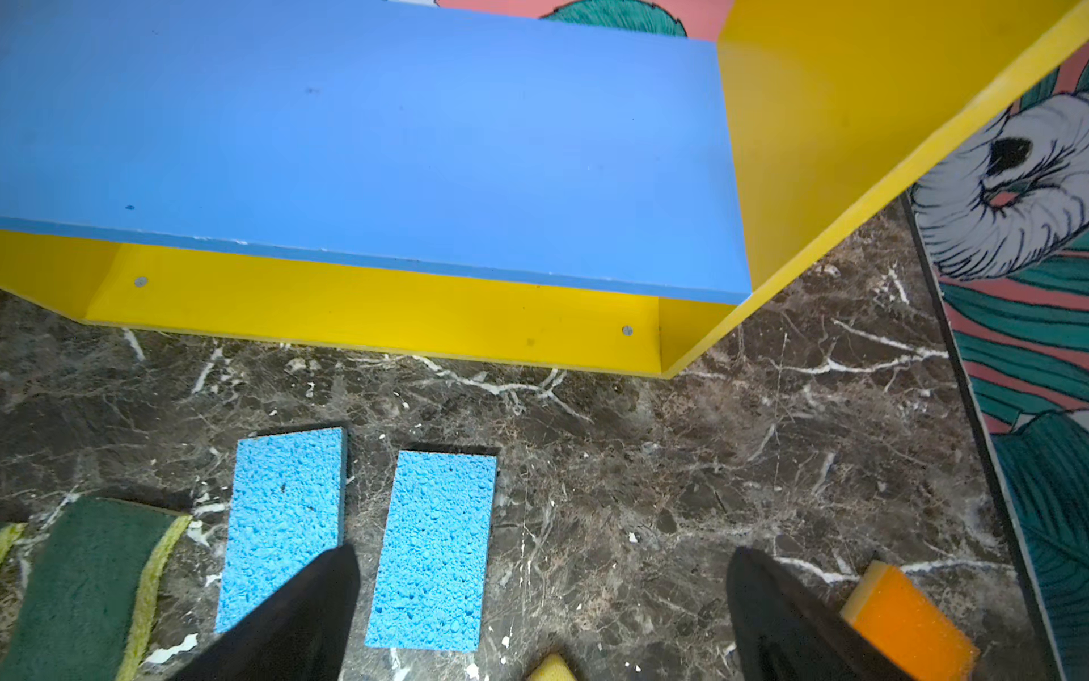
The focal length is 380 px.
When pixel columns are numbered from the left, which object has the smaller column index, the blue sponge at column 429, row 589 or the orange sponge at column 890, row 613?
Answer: the blue sponge
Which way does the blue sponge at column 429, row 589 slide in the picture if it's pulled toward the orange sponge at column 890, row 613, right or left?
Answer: right
